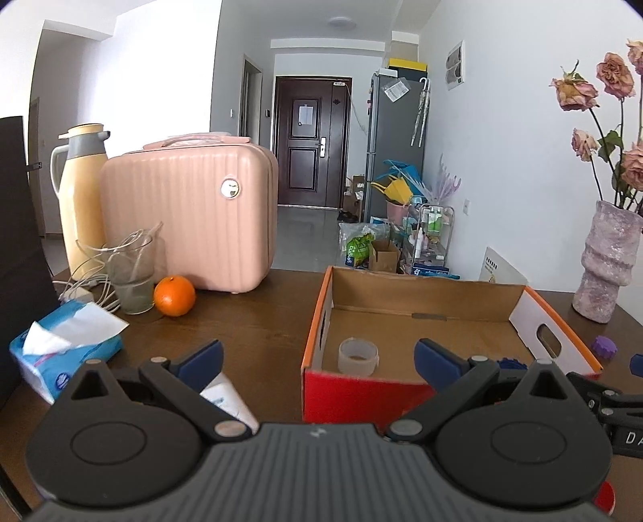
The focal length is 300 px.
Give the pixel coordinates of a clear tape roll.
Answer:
[358, 356]

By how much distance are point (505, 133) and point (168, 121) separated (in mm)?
2690

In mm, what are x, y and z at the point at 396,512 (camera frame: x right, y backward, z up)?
(13, -36, -40)

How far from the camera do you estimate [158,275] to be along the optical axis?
0.446 m

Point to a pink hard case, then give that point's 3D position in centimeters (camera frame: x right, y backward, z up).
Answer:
(193, 217), at (-18.9, -41.9, 7.6)

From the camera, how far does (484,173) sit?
1464mm

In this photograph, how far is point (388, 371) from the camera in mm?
337

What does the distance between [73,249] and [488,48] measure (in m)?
2.058

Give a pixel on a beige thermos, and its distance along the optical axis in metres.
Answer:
(80,193), 0.418 metres

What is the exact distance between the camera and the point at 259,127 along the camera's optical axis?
12.355 ft

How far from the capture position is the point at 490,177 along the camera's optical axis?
1.397 m

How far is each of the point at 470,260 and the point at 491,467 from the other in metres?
1.804

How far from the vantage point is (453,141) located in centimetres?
194.2

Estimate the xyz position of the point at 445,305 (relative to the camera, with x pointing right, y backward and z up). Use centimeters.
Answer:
(19.7, -43.9, -5.9)

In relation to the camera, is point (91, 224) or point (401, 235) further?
point (401, 235)

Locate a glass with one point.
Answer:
(131, 277)

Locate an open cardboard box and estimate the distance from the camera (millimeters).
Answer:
[422,289], 435 millimeters

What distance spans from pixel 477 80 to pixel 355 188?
2.673 metres

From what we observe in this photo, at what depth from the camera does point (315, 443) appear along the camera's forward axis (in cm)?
5.4

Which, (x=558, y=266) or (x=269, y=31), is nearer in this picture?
(x=558, y=266)

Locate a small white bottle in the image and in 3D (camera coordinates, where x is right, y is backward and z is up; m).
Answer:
[225, 398], at (-0.079, -0.229, -0.110)

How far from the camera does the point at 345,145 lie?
4406 millimetres

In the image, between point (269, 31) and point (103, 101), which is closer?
point (103, 101)
